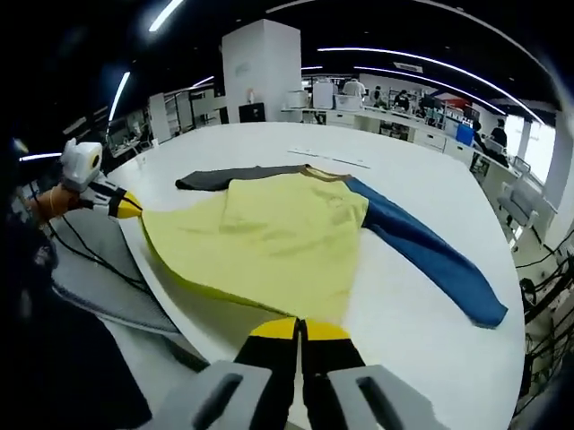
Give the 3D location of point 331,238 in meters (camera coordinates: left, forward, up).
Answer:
(-0.053, 0.279, -0.013)

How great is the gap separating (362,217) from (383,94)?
6.298 m

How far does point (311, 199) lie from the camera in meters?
0.365

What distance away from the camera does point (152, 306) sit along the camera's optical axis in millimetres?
191

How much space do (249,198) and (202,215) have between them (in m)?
0.103

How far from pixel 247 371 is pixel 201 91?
22.634 ft

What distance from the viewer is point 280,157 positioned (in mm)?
582

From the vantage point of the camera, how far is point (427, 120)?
3.560 metres

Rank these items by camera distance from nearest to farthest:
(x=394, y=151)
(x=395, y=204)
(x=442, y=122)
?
(x=395, y=204) → (x=394, y=151) → (x=442, y=122)

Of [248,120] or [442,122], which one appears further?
[442,122]

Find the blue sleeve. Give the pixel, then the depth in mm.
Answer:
[431, 254], 246 mm

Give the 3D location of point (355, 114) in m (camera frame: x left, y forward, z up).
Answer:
(-0.731, 1.930, 1.428)

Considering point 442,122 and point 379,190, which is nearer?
point 379,190

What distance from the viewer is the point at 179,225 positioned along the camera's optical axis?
0.984 feet

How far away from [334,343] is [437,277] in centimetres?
23.0

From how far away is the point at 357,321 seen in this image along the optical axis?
0.184 meters

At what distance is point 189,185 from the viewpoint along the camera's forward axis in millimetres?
450

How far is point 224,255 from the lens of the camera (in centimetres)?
24.7
